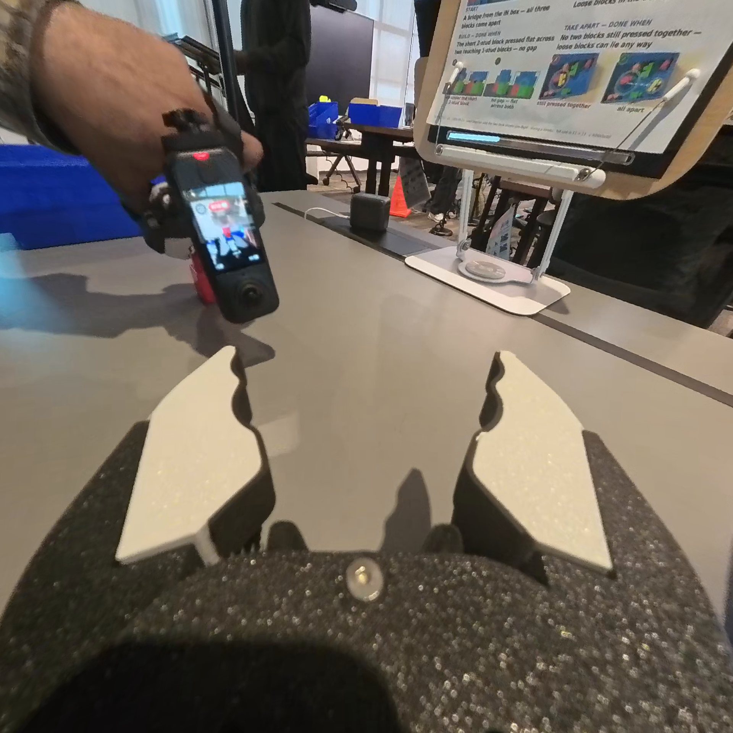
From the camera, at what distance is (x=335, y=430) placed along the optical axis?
23.3 centimetres

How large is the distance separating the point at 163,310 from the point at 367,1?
7106 mm

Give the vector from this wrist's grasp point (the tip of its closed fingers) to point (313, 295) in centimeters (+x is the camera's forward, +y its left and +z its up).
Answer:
(25.6, 6.9, 8.3)

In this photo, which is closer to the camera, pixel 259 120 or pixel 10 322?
pixel 10 322

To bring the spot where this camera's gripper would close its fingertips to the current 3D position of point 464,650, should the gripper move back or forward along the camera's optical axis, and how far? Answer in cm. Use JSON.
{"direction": "back", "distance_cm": 10.1}

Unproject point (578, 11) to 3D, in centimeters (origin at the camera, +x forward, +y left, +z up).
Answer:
(29.9, -20.7, 34.6)

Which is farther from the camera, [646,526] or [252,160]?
[252,160]

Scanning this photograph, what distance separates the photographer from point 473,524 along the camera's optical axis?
7.2 centimetres

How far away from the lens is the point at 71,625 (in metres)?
0.05

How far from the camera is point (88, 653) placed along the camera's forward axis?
0.04 meters

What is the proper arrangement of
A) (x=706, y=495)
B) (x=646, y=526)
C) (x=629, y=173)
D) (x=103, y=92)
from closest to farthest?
(x=646, y=526)
(x=103, y=92)
(x=706, y=495)
(x=629, y=173)

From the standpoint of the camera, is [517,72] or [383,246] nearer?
[517,72]

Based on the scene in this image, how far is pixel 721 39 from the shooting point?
0.25m

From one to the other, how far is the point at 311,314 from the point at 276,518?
0.24 meters

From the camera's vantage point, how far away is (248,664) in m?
0.04

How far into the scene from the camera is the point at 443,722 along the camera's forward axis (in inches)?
1.44

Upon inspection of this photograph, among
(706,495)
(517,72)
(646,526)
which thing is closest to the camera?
(646,526)

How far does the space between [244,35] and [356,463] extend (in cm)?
232.0

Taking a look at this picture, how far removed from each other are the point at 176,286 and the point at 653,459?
515mm

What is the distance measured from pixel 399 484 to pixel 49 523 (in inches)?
7.81

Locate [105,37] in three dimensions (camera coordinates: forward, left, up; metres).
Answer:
(0.184, 0.156, 0.197)

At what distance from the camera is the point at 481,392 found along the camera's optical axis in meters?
0.28

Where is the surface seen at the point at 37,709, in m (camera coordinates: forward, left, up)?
(0.040, 0.042, -0.044)

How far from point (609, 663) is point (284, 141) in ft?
7.63

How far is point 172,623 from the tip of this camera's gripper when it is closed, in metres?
0.11

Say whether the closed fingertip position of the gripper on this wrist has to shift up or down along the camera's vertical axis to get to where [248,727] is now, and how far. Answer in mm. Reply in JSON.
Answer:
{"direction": "down", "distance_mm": 52}

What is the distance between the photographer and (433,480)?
0.679ft
